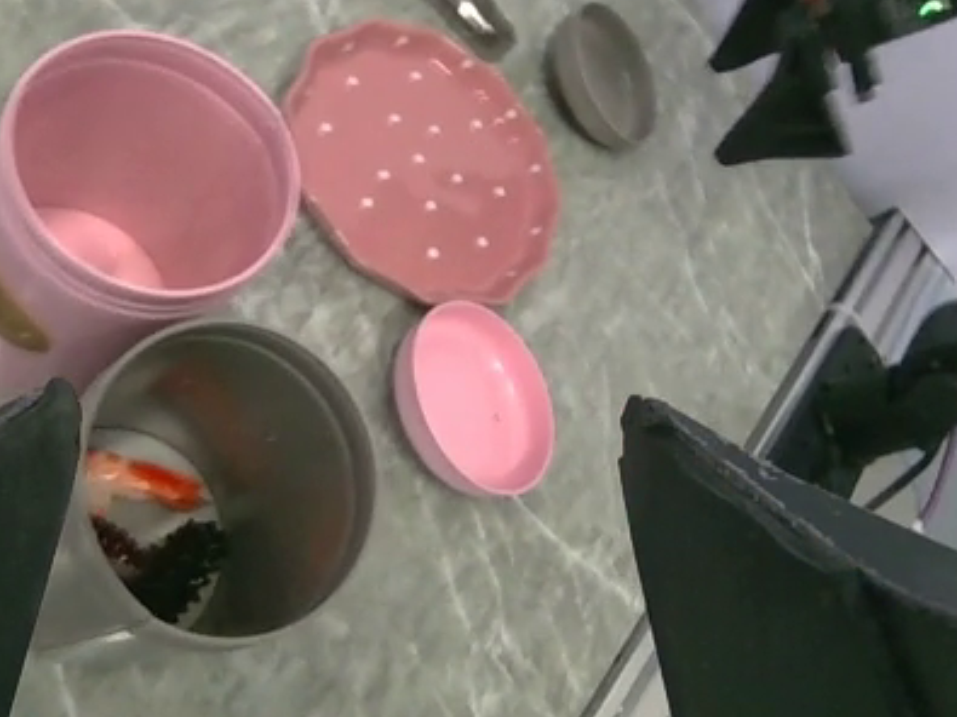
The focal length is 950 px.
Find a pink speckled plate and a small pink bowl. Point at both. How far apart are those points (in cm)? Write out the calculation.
Pink speckled plate: pixel (427, 173), depth ~ 59.4 cm
Small pink bowl: pixel (471, 391), depth ~ 55.2 cm
Difference in the image plane ~ 13.4 cm
Depth difference = 59.4 - 55.2 = 4.2 cm
Total distance = sqrt(difference in the image plane**2 + depth difference**2) = sqrt(13.4**2 + 4.2**2) = 14.0 cm
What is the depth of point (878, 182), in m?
0.90
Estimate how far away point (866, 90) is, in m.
0.55
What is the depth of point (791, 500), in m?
0.10
